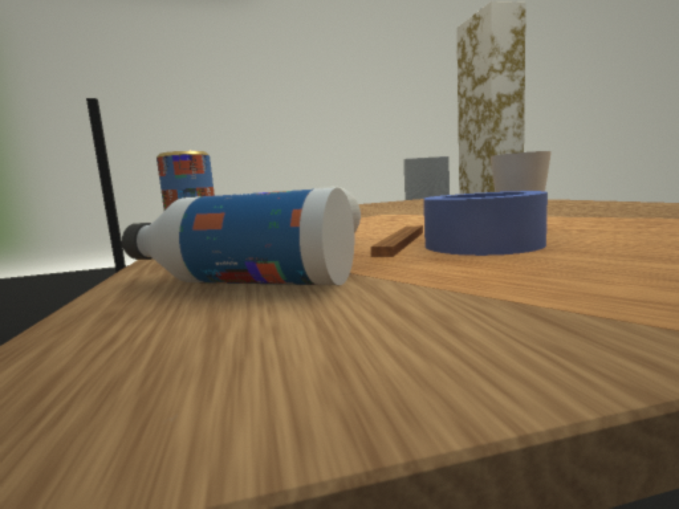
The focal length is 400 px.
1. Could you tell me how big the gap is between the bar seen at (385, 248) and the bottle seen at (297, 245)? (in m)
0.065
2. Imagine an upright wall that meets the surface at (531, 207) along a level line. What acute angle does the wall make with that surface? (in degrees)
0
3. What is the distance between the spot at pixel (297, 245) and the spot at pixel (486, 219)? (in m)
0.172
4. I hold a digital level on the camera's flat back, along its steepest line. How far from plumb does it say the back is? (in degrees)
10
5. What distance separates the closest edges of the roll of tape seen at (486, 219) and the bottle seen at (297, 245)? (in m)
0.098
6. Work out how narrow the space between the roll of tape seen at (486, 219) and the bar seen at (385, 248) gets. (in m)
0.018
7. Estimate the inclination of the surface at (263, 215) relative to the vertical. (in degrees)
35
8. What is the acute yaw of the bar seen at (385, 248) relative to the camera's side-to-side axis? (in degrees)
69
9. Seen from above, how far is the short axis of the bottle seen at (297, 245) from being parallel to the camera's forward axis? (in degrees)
19
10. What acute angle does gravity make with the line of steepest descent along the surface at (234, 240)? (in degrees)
6
